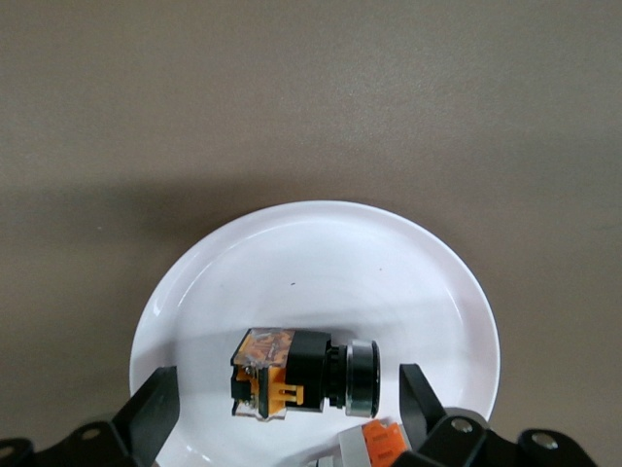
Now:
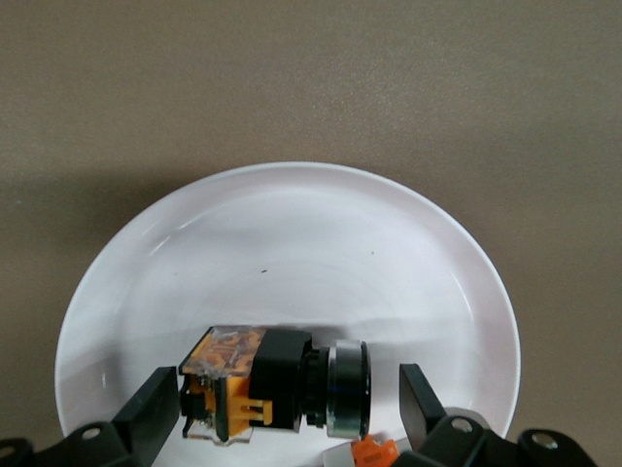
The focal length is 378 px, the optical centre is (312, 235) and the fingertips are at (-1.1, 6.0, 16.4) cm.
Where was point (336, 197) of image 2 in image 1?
[352, 226]
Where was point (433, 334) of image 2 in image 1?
[430, 335]
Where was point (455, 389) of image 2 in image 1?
[448, 379]
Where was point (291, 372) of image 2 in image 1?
[318, 364]
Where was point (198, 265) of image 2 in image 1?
[240, 279]
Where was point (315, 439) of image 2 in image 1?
[336, 417]
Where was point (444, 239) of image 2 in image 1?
[438, 260]
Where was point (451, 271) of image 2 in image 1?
[444, 285]
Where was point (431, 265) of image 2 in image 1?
[428, 279]
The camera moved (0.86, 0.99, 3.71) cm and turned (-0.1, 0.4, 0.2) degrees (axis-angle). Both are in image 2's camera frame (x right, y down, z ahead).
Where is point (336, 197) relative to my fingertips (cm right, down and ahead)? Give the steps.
Match in image 1: (352, 226)
Lens distortion: small
Corrected for the turn = (352, 226) rotated by (0.1, -0.4, -0.2) degrees = (349, 225)
Shift in y = 225 - 197 = 28 px
Pixels from centre = 225 - 235 = -10 px
Depth = (focal length × move down - pixels from centre × move ahead) / shift = (378 × 0.99 - (-10) × 3.71) / 28 = (374.22 - (-37.1)) / 28 = 411.32 / 28 = 14.7 cm
Right of the camera = (x - centre x) × depth / focal length = (336 - 312) × 14.7 / 378 = 0.9 cm
Down from the camera = (y - centre y) × depth / focal length = (197 - 235) × 14.7 / 378 = -1.5 cm
From the fingertips = (right, down, depth) - fingertips = (0.9, -1.5, 14.7) - (-1.1, 6.0, 16.4) = (2.0, -7.5, -1.7) cm
Would closing now pinch that exact spot? no
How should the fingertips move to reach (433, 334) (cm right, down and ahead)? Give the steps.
Match in image 1: (430, 335)
Lens distortion: small
Corrected for the turn = (430, 335) rotated by (0.1, -0.4, -0.2) degrees = (427, 334)
Shift in x = 427 - 433 = -6 px, too small to triangulate
Depth ≈ 16.6 cm
Right of the camera = (x - centre x) × depth / focal length = (433 - 312) × 16.6 / 378 = 5.3 cm
Down from the camera = (y - centre y) × depth / focal length = (334 - 235) × 16.6 / 378 = 4.3 cm
From the fingertips = (right, down, depth) - fingertips = (5.3, 4.3, 16.6) - (-1.1, 6.0, 16.4) = (6.4, -1.7, 0.2) cm
Would closing now pinch that exact spot? no
